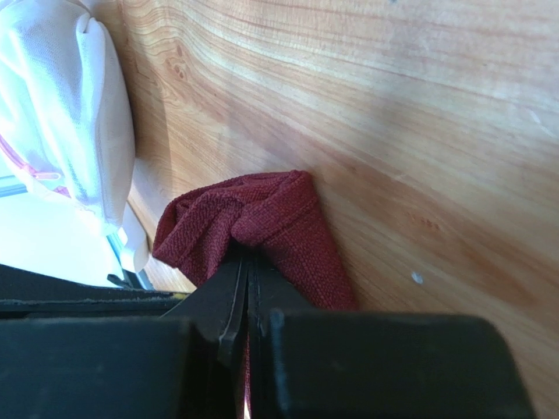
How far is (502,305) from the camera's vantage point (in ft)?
0.267

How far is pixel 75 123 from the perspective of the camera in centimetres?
20.5

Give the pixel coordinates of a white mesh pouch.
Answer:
[56,96]

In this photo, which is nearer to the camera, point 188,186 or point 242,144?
point 242,144

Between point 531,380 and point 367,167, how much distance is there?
5.8 cm

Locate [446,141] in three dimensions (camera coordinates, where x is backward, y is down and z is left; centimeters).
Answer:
(-8.0, -1.4, -3.4)

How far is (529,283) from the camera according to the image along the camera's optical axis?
0.247 ft

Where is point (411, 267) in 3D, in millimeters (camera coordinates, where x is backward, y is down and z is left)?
(-98, 15, -33)

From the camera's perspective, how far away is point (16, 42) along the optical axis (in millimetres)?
202

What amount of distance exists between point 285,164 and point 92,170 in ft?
0.467

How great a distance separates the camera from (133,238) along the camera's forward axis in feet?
1.174

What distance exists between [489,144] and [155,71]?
0.616 ft

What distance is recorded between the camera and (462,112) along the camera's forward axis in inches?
2.99

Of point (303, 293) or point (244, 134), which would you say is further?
point (244, 134)

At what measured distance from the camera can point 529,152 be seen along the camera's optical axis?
0.068m

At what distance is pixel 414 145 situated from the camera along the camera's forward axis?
87 millimetres

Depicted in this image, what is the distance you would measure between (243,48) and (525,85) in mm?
91

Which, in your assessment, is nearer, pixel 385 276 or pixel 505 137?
pixel 505 137
